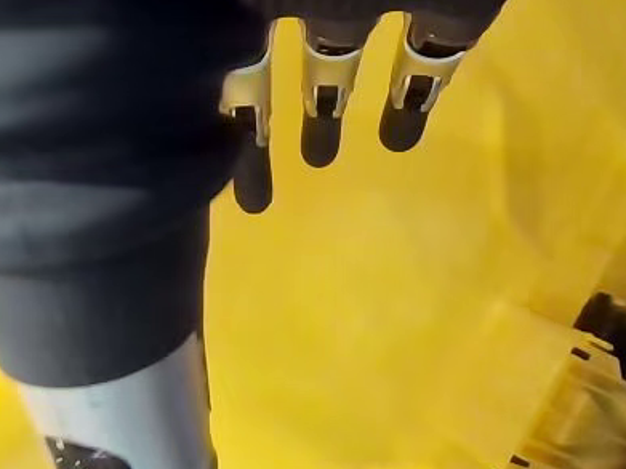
[INFO] front-most of the spot at pixel (173, 284), the spot at pixel (393, 431): spot at pixel (173, 284)
[INFO] lens-to-spot at pixel (615, 464) distance (centimetres): 31.2
[INFO] the spot at pixel (181, 255)–the spot at pixel (613, 300) distance (centimetres): 32.4
[INFO] the spot at pixel (495, 381)/the spot at pixel (200, 292) farther from lens: spot at pixel (495, 381)
[INFO] lens-to-spot at pixel (181, 255) distance (centimetres): 5.9
[INFO] camera-to-spot at pixel (613, 300) distance (centimetres): 31.4
